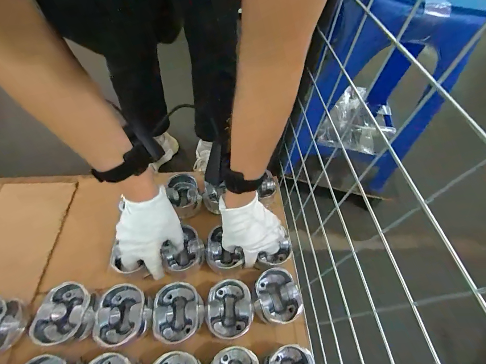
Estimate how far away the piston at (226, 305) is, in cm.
39.8
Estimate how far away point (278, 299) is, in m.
0.390
